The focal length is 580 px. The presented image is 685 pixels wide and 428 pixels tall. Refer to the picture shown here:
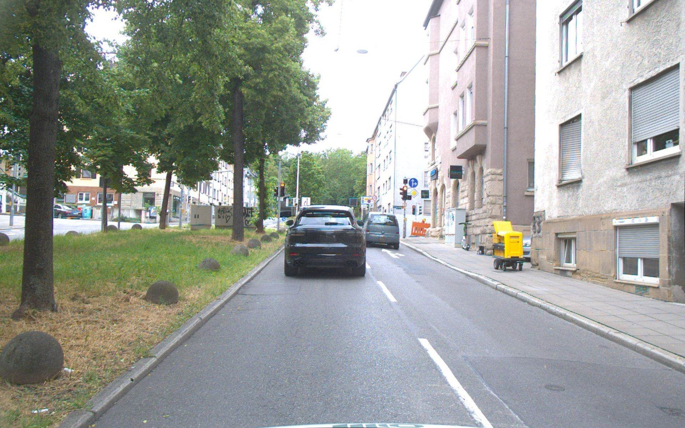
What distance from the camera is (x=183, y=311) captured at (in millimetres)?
8254

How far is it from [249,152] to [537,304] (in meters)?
15.9

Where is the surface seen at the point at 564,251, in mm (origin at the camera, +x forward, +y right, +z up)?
(16495, 6211, -1120)

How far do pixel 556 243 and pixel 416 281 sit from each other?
215 inches

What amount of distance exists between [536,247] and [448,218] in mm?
10681

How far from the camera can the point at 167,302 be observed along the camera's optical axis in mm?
8652

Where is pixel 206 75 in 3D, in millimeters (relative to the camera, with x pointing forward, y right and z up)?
(10159, -2498, 2266)

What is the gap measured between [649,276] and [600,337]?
4.46 metres

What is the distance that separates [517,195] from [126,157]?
15.6 metres

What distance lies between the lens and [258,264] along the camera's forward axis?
51.1ft

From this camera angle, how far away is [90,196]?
68439 millimetres

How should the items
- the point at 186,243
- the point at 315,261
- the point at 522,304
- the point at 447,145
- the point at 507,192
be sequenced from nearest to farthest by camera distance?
1. the point at 522,304
2. the point at 315,261
3. the point at 186,243
4. the point at 507,192
5. the point at 447,145

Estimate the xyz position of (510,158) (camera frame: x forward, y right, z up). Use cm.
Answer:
(2365, 665, 205)

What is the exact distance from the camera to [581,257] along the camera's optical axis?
14936 mm

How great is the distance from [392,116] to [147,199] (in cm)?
3355

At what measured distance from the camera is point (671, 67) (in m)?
11.4

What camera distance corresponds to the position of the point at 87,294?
28.6 ft

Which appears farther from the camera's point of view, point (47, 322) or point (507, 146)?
point (507, 146)

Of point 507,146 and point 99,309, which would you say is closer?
point 99,309

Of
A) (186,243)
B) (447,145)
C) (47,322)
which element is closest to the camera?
(47,322)

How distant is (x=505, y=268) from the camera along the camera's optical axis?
1780 centimetres

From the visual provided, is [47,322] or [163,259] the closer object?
[47,322]

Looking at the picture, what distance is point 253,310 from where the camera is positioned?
9112mm
